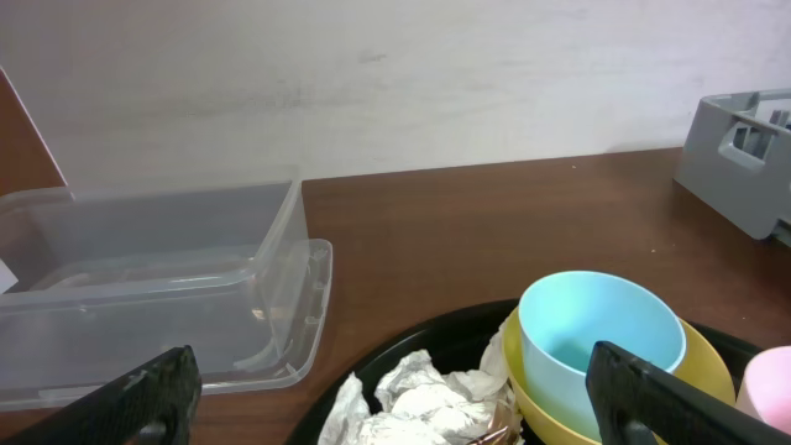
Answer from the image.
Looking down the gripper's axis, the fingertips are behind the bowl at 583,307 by 148 mm.
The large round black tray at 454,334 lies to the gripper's right.
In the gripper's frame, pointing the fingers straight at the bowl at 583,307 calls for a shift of 127 mm right and 98 mm down.
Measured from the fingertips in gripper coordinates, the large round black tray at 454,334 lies 45 mm right, 145 mm down and 175 mm forward.
